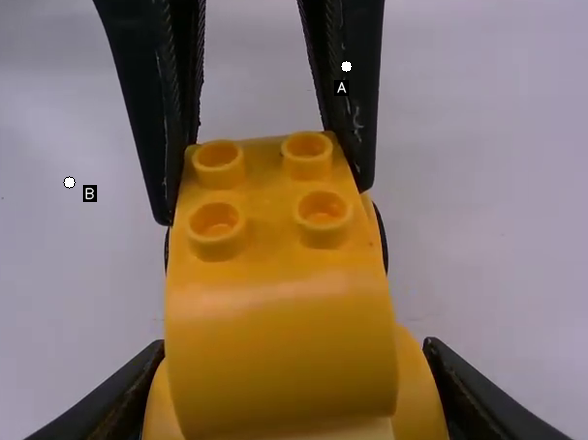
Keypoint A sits 2.7 inches from the camera.
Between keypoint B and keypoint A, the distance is 5.7 inches.
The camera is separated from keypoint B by 6.5 inches.
